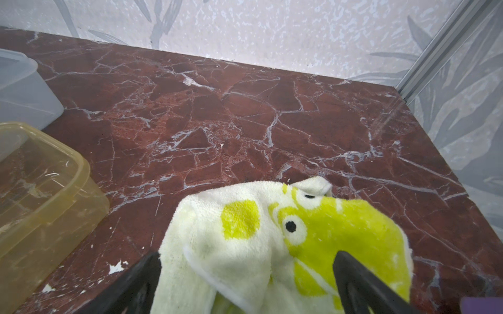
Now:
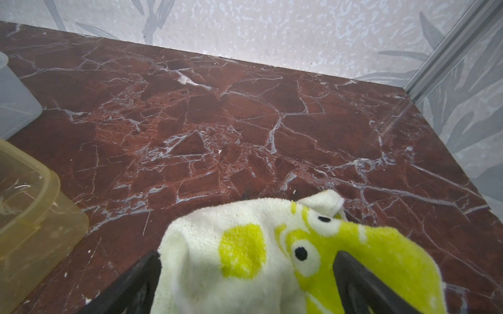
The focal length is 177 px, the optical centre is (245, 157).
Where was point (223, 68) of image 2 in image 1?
[224, 70]
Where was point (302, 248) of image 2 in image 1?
[292, 222]
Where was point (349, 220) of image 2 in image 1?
hidden
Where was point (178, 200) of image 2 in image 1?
[185, 187]
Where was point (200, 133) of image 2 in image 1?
[204, 129]
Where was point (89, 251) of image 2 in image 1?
[110, 228]
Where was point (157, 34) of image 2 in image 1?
[163, 39]
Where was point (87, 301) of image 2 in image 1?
[111, 267]
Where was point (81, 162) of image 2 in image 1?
[100, 155]
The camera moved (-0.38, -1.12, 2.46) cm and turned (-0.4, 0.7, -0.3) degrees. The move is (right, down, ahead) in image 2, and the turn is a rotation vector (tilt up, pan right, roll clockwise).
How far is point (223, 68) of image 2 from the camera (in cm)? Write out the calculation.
In image 1: (224, 70)
Lens distortion: small, but non-square pixels can throw off triangulation
Depth by eye: about 34.9 cm
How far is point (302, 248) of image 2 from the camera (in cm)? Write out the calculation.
In image 1: (292, 222)
Lens distortion: small, but non-square pixels can throw off triangulation
Depth by eye: about 13.2 cm
